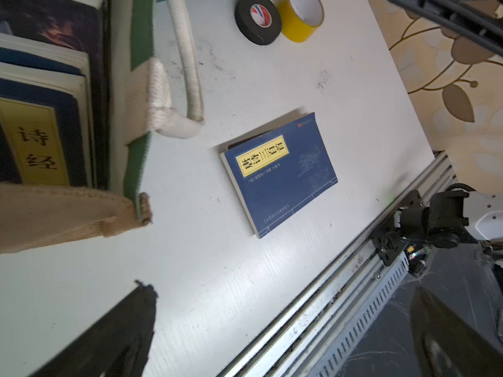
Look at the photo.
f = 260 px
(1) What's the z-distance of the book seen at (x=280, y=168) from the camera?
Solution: 40.1 cm
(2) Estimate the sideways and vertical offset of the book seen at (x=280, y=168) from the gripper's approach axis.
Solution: Left: 0.3 cm / down: 11.2 cm
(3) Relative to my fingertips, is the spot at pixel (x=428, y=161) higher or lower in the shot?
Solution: Higher
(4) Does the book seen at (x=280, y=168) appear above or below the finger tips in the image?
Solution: Above
